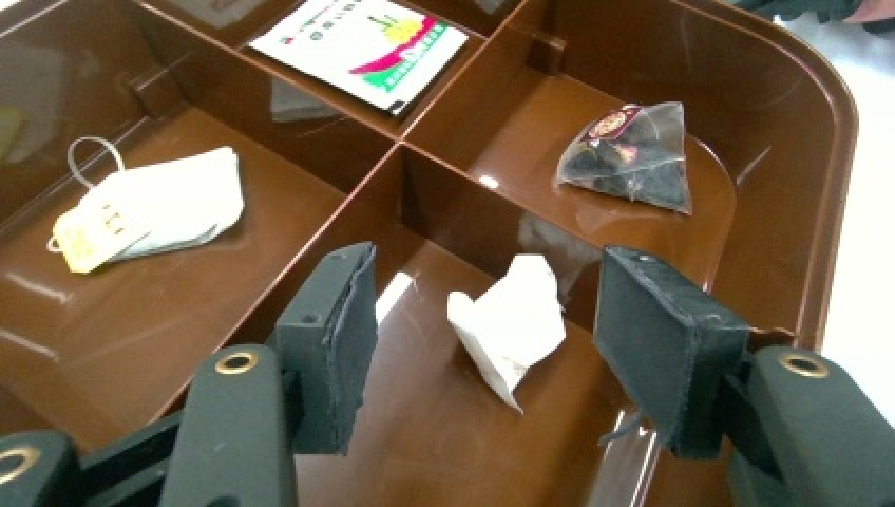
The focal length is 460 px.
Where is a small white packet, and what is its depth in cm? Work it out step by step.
Location: (507, 324)
Opposite edges: (472, 360), (560, 309)
Size in pixels = sqrt((560 - 472)**2 + (360 - 309)**2) = 102 px
True size ~ 3.2 cm
Distance from the camera = focal length * true size / size in pixels = 460 * 3.2 / 102 = 14.4 cm
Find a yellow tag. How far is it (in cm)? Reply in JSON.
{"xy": [93, 231], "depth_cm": 16.7}
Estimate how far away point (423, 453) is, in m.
0.148
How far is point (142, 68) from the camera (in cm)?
18.8
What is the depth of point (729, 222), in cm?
20.1
